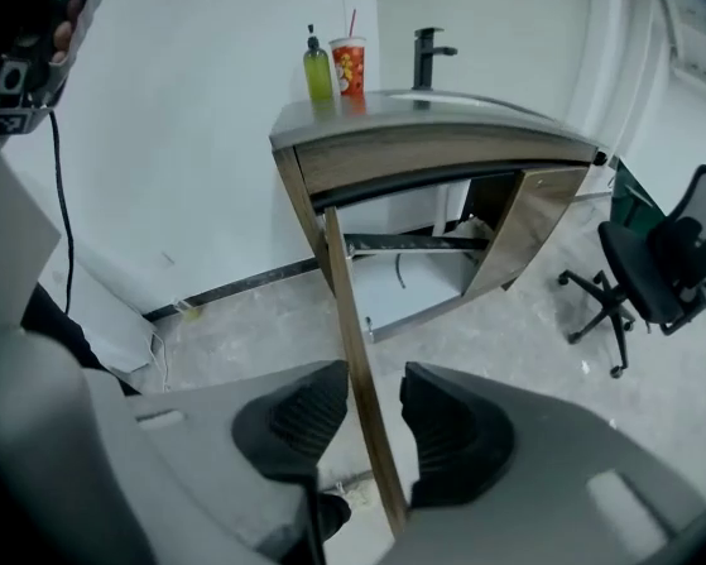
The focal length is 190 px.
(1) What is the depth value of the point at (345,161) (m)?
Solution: Around 0.19 metres
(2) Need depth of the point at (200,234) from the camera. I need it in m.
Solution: Around 0.70 metres
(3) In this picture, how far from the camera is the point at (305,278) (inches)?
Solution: Around 38 inches
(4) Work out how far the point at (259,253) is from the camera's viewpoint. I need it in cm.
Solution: Around 86 centimetres
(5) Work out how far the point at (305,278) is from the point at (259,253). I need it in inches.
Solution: Around 10 inches
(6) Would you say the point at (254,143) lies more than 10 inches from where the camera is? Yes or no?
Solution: Yes
